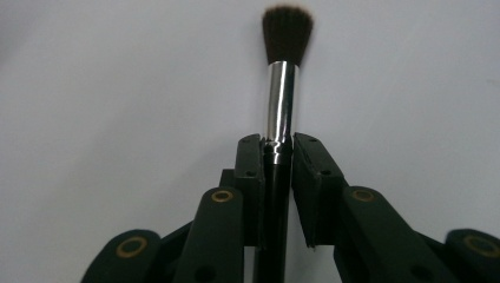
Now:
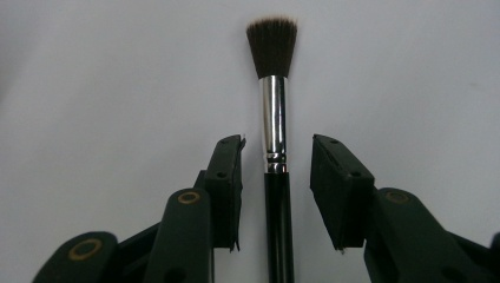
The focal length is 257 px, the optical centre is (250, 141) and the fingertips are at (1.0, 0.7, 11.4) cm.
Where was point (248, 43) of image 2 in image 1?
[262, 33]
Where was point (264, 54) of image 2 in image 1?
[277, 36]
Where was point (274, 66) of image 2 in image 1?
[286, 50]
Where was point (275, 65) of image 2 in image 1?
[287, 49]
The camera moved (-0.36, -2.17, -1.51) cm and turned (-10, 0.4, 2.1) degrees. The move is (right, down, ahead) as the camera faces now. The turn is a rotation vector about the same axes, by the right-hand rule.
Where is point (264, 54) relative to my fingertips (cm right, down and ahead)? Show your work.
Same point in image 1: (277, 36)
Lens distortion: small
Corrected for the turn = (277, 36) rotated by (10, -0.4, -2.1) degrees = (273, -22)
Disparity in y = -22 - 54 = -76 px
Pixels from centre = -22 - 141 = -163 px
Depth = (focal length * move down - pixels from centre * move ahead) / disparity = (257 * (-2.17) - (-163) * (-1.51)) / (-76) = (-557.69 - 246.13) / (-76) = -803.82 / (-76) = 10.6 cm
Right of the camera = (x - centre x) * depth / focal length = (264 - 250) * 10.6 / 257 = 0.6 cm
Down from the camera = (y - centre y) * depth / focal length = (54 - 141) * 10.6 / 257 = -3.6 cm
Offset = (right, down, depth) - fingertips = (0.6, -3.6, 10.6) - (1.0, 0.7, 11.4) = (-0.4, -4.3, -0.8) cm
If I closed now, would that point be between the fingertips? no
